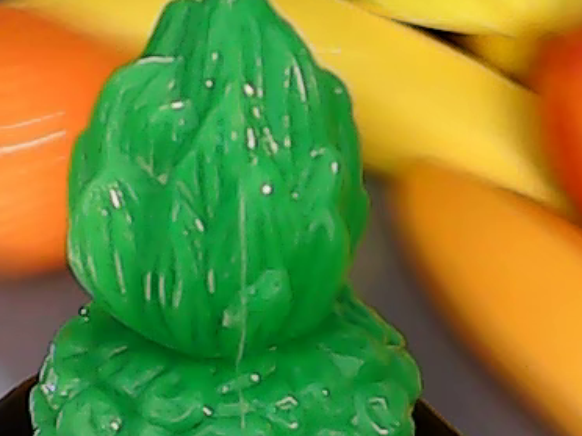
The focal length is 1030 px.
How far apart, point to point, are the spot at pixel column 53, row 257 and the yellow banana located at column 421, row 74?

roughly 3.6 inches

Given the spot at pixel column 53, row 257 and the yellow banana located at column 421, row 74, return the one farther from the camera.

the yellow banana located at column 421, row 74

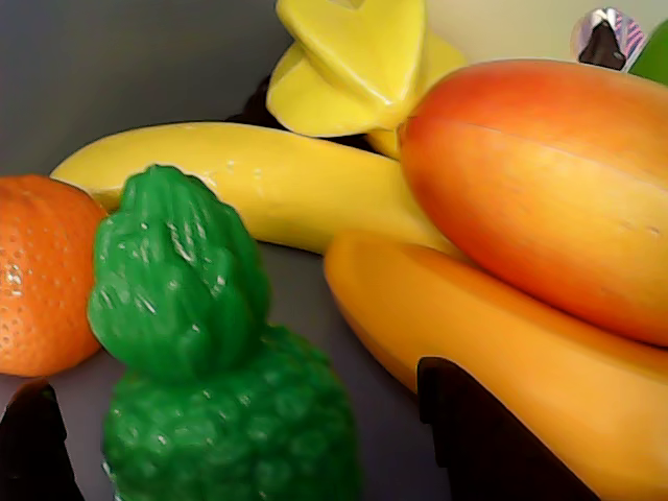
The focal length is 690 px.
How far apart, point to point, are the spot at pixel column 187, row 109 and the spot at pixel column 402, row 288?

roughly 5.5 inches

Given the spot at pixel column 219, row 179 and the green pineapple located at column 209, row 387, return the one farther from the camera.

the spot at pixel column 219, row 179

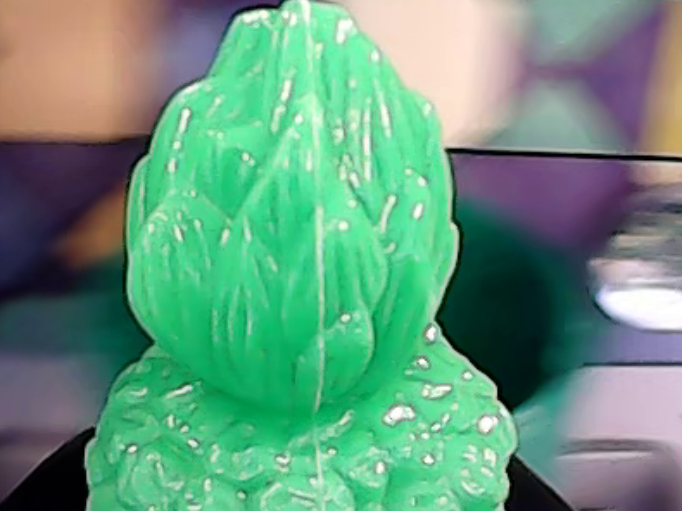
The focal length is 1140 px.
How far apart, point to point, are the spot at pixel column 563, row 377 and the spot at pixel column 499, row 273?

roughly 1.8 inches

